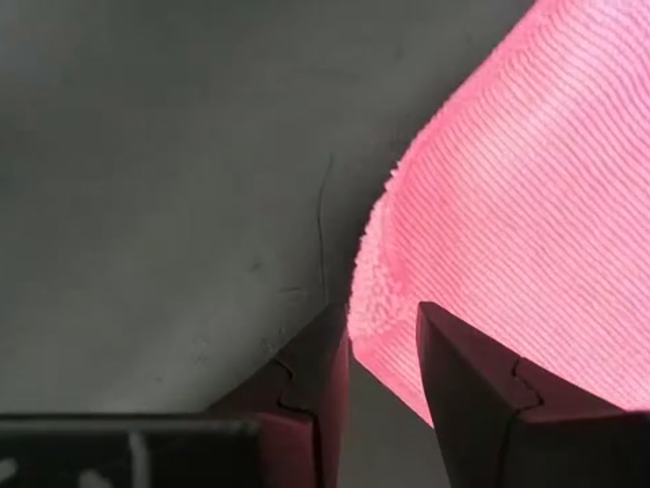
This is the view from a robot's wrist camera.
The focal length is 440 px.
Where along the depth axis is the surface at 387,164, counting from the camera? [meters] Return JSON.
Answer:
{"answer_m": 0.127}
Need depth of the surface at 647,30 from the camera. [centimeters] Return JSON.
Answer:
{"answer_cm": 9.8}
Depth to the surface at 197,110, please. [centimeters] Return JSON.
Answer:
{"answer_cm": 13.9}
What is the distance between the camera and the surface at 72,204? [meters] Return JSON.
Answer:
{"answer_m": 0.160}
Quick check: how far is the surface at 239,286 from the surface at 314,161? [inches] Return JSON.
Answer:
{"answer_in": 2.0}
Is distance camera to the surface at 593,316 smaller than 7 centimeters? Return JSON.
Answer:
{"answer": false}
